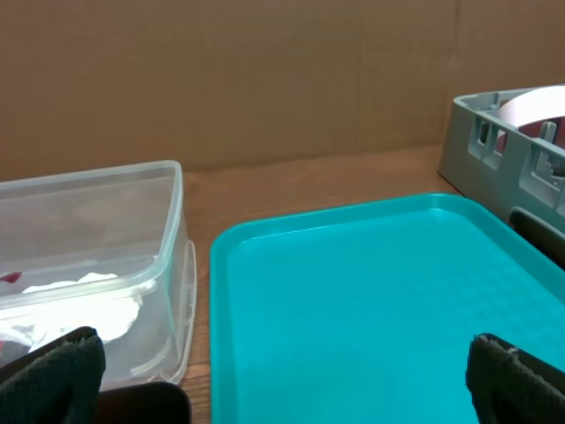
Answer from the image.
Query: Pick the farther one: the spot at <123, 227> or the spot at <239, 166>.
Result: The spot at <239, 166>, by depth.
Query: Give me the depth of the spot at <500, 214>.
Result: 41.4 centimetres.
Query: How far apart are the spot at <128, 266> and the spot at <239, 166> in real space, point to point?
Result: Best guess: 26.7 centimetres.
